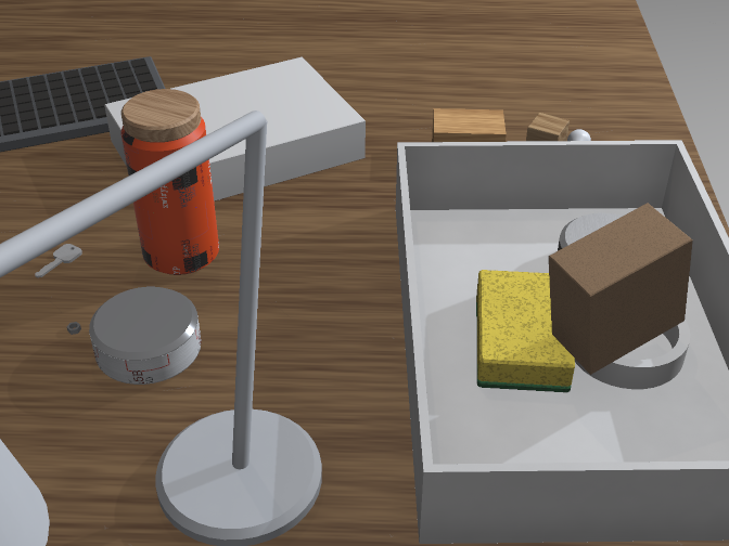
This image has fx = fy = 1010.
<question>Measure how much further back the keyboard at pixel (20, 112) is relative to the key at pixel (61, 257). I need it in inches.</question>
<answer>Approximately 6.6 in.</answer>
<question>Give me the range from the camera to the can at pixel (145, 335). I need it in inches.</question>
<answer>Approximately 30.8 in.</answer>
<question>What's the camera's distance to the box at pixel (619, 287) in inches?</question>
<answer>Approximately 27.6 in.</answer>
<question>What distance is the spot at (452, 69) from the camera at in inches?</question>
<answer>Approximately 46.5 in.</answer>
